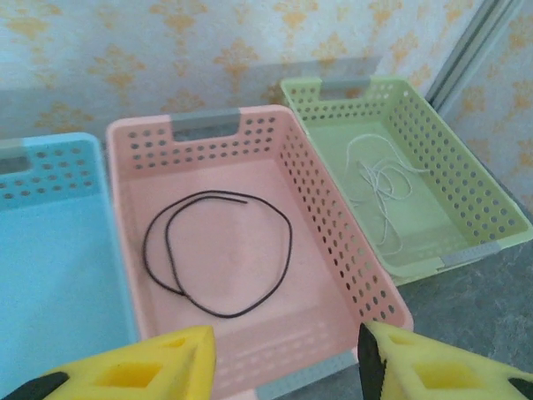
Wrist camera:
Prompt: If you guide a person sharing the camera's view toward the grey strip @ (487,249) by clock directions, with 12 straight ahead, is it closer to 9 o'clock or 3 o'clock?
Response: 3 o'clock

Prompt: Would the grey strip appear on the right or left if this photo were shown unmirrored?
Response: Right

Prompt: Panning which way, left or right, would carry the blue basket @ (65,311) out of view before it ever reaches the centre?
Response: Right

